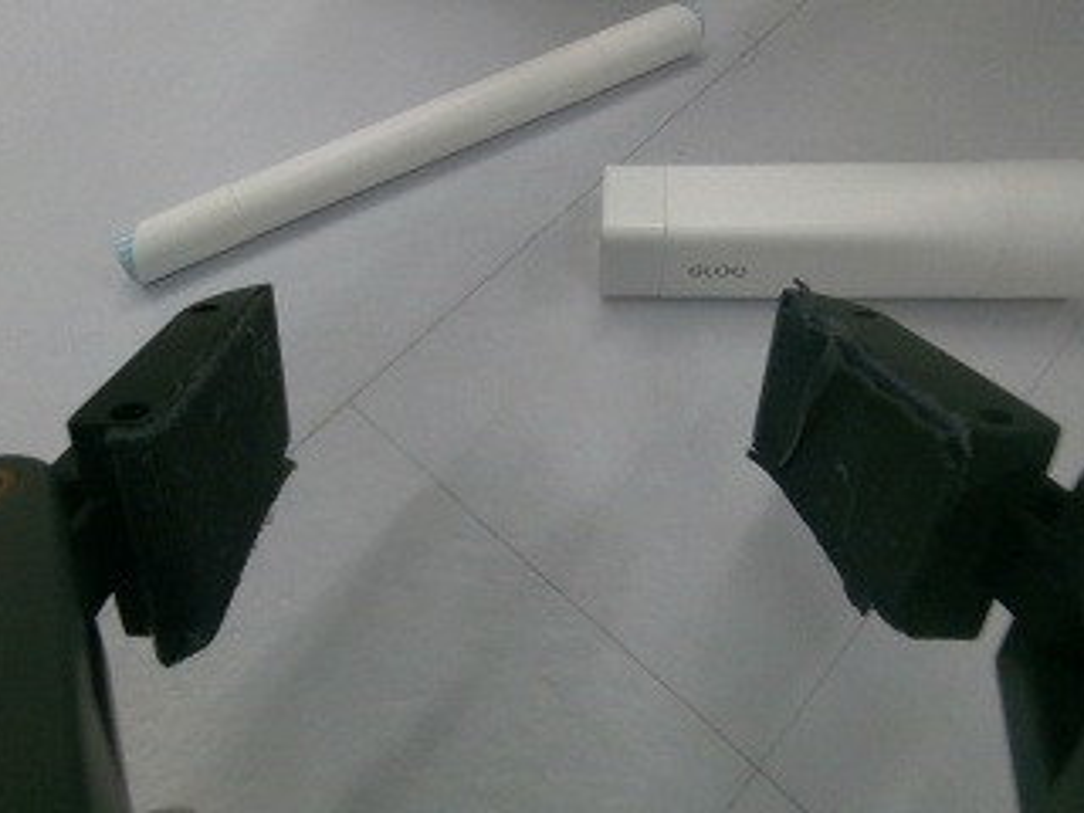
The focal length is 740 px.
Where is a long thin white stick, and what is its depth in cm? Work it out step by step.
Pixel: (411, 143)
Edge pixels: (399, 111), (422, 168)
Size in pixels = sqrt((422 - 399)**2 + (168 - 111)**2) = 61 px
Actual size ~ 1.4 cm
Distance from the camera = focal length * actual size / size in pixels = 740 * 1.4 / 61 = 17.0 cm
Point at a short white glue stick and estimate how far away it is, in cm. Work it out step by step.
Pixel: (875, 232)
Edge pixels: (879, 164), (879, 296)
Size in pixels = 296 - 164 = 132 px
Actual size ~ 2.4 cm
Distance from the camera = focal length * actual size / size in pixels = 740 * 2.4 / 132 = 13.5 cm
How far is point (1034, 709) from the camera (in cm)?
6.4
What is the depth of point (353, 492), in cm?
13.5
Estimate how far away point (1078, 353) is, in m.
0.131
